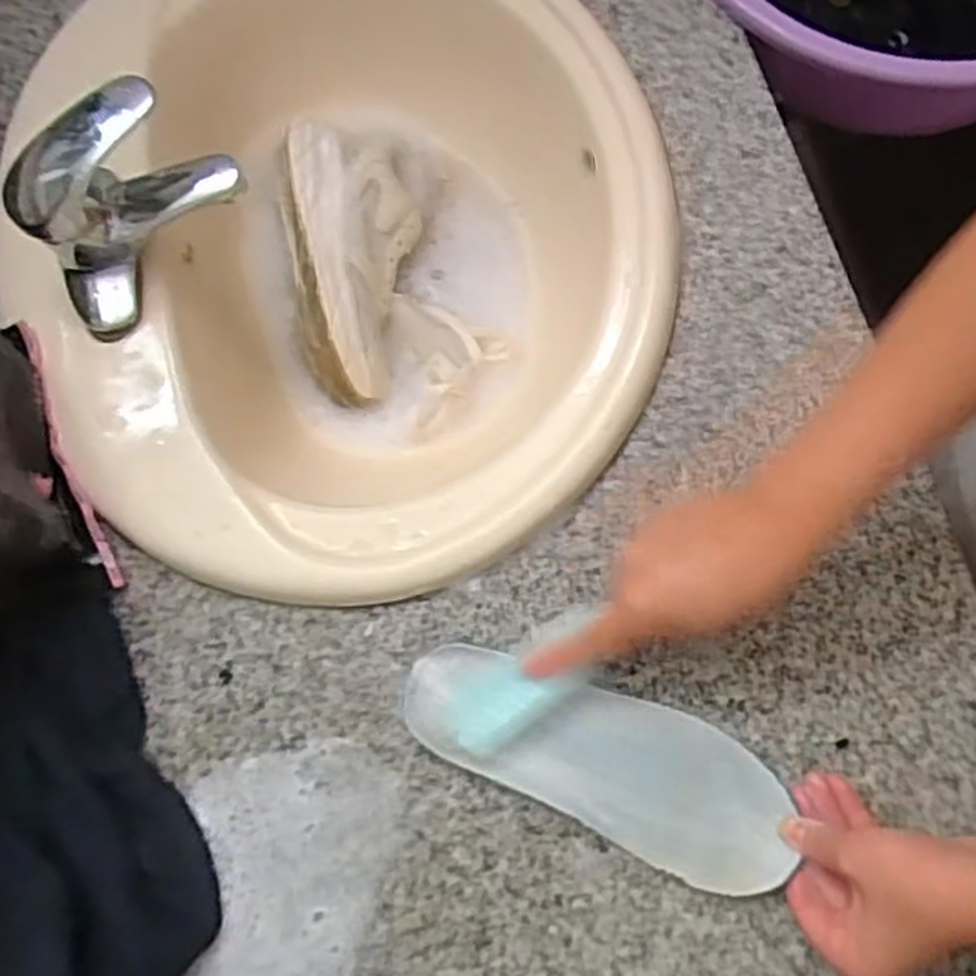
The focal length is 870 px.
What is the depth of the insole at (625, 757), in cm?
49.8
